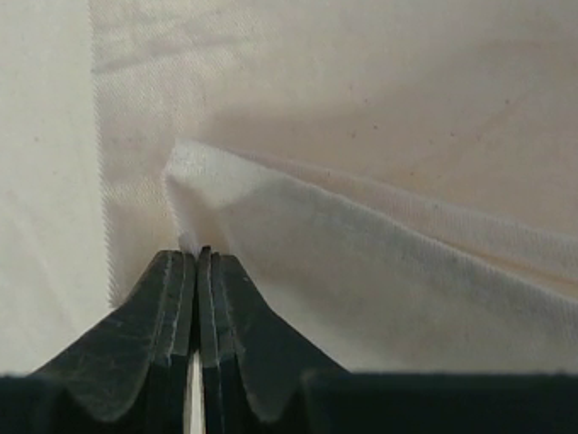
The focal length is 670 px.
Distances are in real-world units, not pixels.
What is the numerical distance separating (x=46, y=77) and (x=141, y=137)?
0.149 ft

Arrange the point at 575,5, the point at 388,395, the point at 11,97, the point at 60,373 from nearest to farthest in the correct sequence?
the point at 388,395 → the point at 60,373 → the point at 575,5 → the point at 11,97

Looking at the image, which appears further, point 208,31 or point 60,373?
point 208,31

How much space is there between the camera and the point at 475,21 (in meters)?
0.21

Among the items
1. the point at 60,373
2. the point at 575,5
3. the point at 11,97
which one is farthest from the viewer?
the point at 11,97

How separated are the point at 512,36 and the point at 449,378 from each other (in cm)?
19.9

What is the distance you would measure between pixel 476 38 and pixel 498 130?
0.03 meters

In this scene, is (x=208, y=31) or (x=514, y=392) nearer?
(x=514, y=392)

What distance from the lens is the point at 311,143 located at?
0.23 metres

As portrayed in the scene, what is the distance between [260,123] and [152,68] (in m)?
0.04

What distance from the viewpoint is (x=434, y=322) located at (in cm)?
21.5

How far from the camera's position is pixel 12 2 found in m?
0.23

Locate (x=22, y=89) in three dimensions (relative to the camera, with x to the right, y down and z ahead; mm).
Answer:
(-101, -49, 242)

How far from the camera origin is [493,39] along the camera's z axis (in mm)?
214

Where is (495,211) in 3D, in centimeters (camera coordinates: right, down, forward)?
(6.5, -0.2, 22.4)

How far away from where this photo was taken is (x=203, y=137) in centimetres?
22.8

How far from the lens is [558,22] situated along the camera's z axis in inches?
8.29

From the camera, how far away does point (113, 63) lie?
0.23m

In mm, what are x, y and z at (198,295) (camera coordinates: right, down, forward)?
(-16, 14, 119)

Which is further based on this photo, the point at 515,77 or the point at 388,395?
the point at 515,77

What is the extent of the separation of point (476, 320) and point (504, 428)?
0.618 feet

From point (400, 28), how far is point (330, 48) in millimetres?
22

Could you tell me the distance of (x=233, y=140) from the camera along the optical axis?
0.23m
